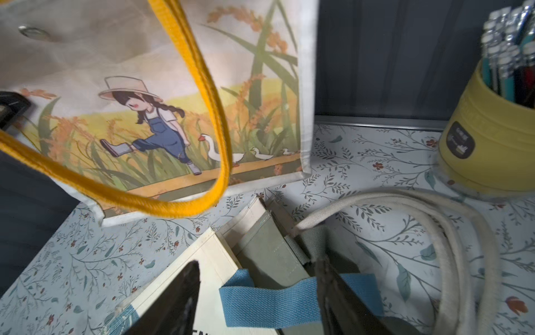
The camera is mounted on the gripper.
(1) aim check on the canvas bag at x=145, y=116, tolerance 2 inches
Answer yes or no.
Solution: No
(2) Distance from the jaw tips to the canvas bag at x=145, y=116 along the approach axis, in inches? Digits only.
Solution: 5
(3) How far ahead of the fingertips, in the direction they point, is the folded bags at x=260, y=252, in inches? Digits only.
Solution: 5
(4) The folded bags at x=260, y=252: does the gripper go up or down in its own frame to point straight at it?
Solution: down
